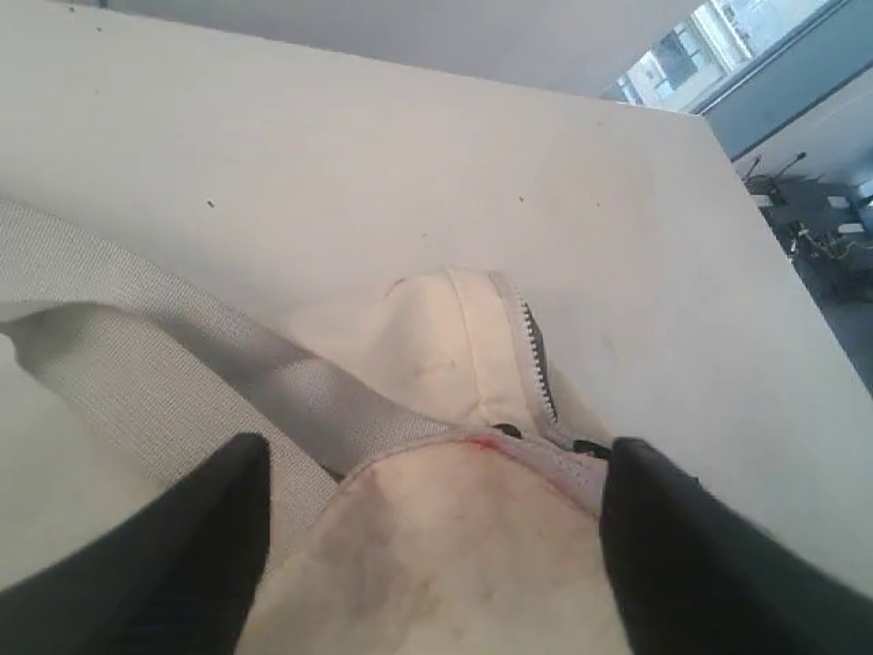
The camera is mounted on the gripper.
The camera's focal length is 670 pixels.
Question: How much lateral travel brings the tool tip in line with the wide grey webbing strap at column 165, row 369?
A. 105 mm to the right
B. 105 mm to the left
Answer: B

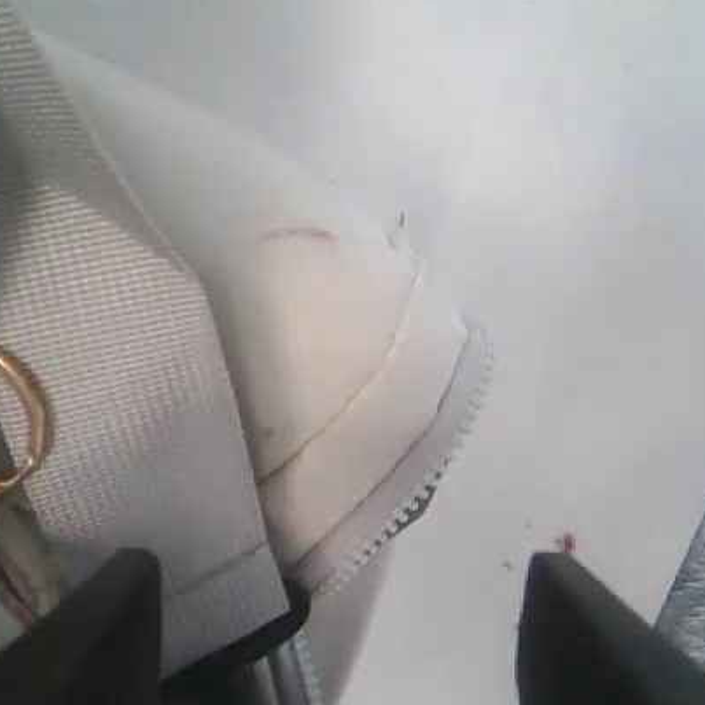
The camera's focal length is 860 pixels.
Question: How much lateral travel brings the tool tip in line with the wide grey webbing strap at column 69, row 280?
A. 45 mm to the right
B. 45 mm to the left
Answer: B

